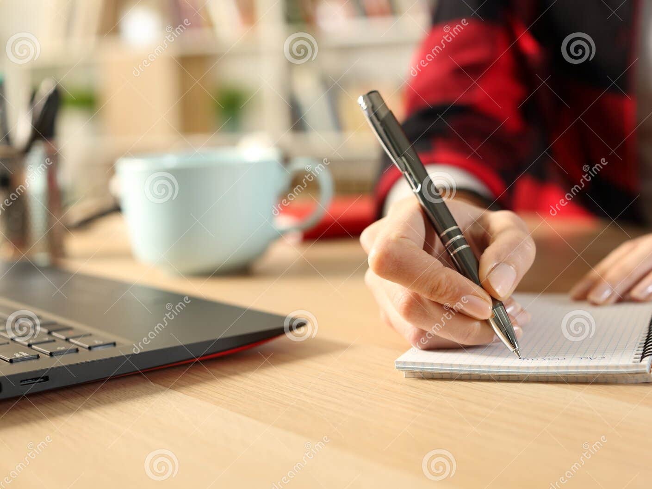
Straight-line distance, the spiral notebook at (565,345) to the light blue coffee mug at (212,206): 30.1 cm.
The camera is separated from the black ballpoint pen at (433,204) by 50.4 cm.
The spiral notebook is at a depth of 48.7 cm.
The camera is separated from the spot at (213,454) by 40.7 cm.
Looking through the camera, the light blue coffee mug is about 69.9 cm away.
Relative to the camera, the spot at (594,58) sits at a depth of 82.7 cm.
